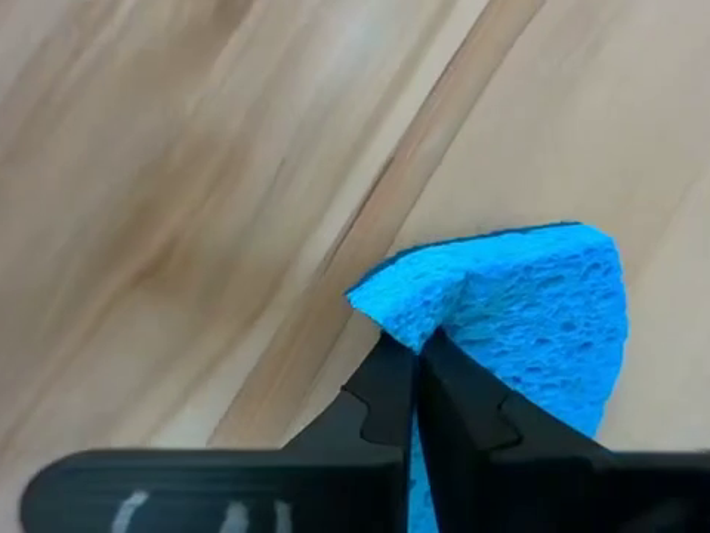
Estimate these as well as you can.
Operator: Guess how far the blue sponge located at x=534, y=320 is from the lens. Use millimeters. No need to be exact. Spell it out.
Robot: one hundred eight millimetres
Operator: Of pixel x=372, y=136 and pixel x=383, y=428, which is a longer way from the camera?
Robot: pixel x=372, y=136
Operator: Pixel x=565, y=397 — depth in millimeters? No need to be exact. Spell it out.
Robot: one hundred seventeen millimetres
Operator: what is distance of pixel x=607, y=45 to the camera
Use millimeters. No need to be exact. Spell it out.
Robot: one hundred twenty-six millimetres
Operator: Checking: how far is the blue sponge located at x=534, y=320 from pixel x=95, y=308 in millimeters? No need to be exact. Spell it out.
Robot: ninety-eight millimetres
Operator: How far away from the viewer does pixel x=48, y=332 sit in millimeters? No need to be exact. Spell it out.
Robot: one hundred five millimetres
